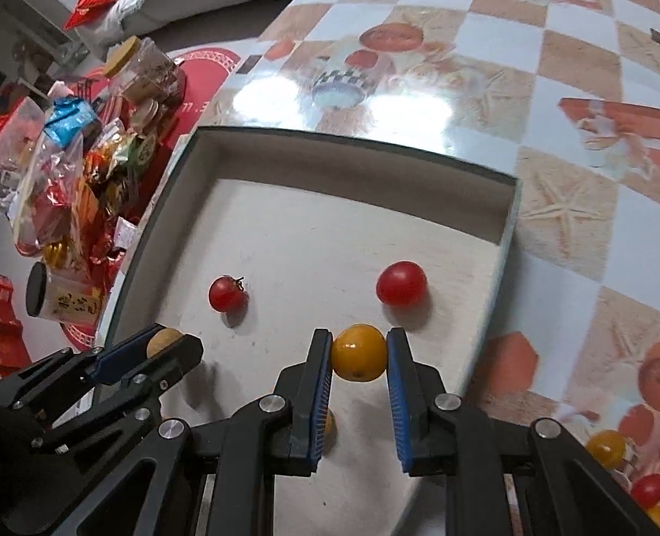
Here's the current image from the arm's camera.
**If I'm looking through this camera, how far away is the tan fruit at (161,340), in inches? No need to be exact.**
7 inches

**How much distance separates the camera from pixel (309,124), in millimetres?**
218 millimetres

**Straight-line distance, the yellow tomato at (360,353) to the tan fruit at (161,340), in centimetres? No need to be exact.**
12 centimetres

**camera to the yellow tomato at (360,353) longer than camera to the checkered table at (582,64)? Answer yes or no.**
no

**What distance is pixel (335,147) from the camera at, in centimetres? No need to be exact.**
17 centimetres

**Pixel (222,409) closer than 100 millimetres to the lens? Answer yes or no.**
no

